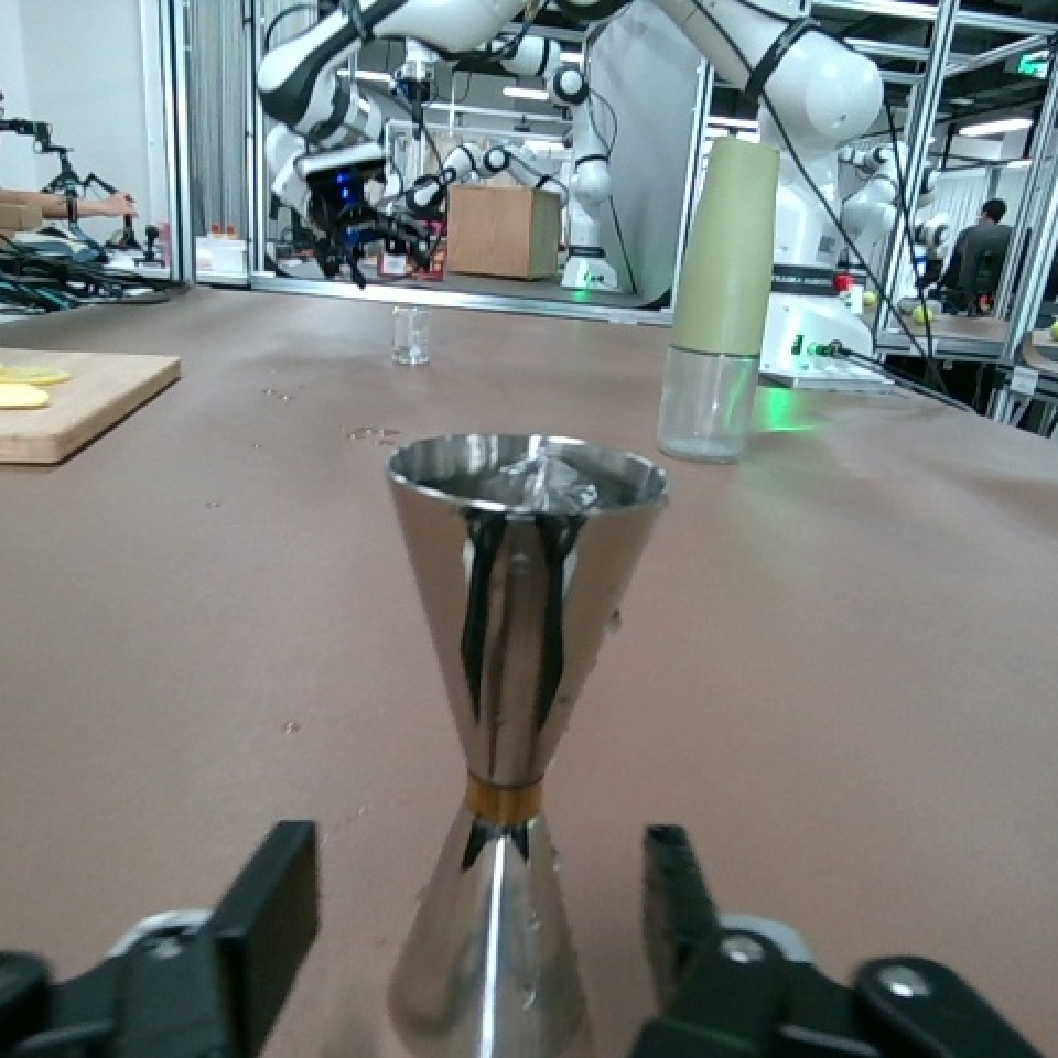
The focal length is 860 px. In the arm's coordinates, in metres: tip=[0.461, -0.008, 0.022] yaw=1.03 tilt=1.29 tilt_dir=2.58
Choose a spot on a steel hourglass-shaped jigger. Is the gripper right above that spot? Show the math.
Steel hourglass-shaped jigger: pixel (525, 660)
Where the gripper would land: (481, 860)
Error right in the picture ≈ 0.004 m
Error up in the picture ≈ -0.017 m, ignoring height (the point only appears above the landing spot because of the viewpoint)
Picture right, in the arm's axes = (cos(yaw), sin(yaw)) = (cos(1.03), sin(1.03)) = (0.515, 0.857)
Picture up, in the arm's axes = (-sin(yaw), cos(yaw)) = (-0.857, 0.515)
Move = error right × picture right + error up × picture up = 0.004 × (0.515, 0.857) + (-0.017) × (-0.857, 0.515) = (0.017, -0.005) m
Target = tip + move = (0.461, -0.008) + (0.017, -0.005) = (0.478, -0.013) m
Distance to move = √(0.017² + (-0.005)²) = 0.018 m
Lined up (within 0.02 m)? 0.018 < 0.02, so yes
